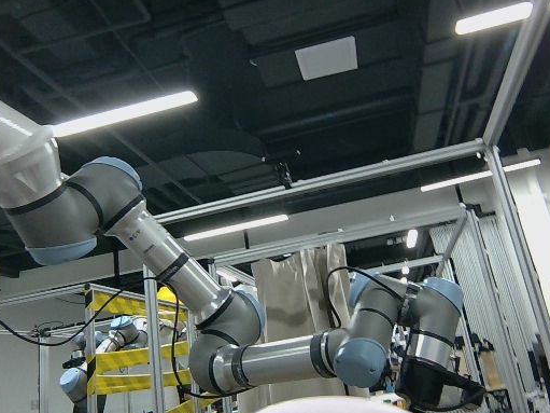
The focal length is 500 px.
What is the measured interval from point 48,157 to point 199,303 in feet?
1.429

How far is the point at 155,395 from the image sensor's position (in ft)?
5.171

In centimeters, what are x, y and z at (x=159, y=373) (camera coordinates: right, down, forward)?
(-36.8, 53.4, 159.4)

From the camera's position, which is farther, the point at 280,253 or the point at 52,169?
the point at 280,253

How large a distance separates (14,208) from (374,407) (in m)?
0.850

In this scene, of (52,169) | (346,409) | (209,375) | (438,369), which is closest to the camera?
(346,409)

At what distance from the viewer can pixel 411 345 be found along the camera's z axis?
0.851m

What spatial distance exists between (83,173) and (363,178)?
885mm

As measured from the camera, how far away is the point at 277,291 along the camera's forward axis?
2166 mm

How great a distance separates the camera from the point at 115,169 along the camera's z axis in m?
1.047

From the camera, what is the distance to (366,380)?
84.8 cm

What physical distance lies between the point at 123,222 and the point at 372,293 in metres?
0.524

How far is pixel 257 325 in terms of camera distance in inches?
44.84

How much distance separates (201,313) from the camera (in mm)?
1099

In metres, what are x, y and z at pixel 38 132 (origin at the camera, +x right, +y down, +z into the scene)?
(-0.411, -0.129, 0.875)

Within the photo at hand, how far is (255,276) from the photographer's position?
2204mm

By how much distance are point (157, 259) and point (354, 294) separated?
0.424m

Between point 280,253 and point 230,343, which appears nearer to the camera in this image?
point 230,343

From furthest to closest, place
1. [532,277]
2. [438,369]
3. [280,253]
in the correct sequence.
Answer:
[280,253] → [532,277] → [438,369]

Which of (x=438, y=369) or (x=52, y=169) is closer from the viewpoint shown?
(x=438, y=369)

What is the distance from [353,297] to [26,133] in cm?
66.5

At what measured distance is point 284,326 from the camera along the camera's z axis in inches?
83.19

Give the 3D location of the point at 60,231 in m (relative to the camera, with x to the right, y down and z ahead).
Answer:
(-0.389, 0.045, 0.913)
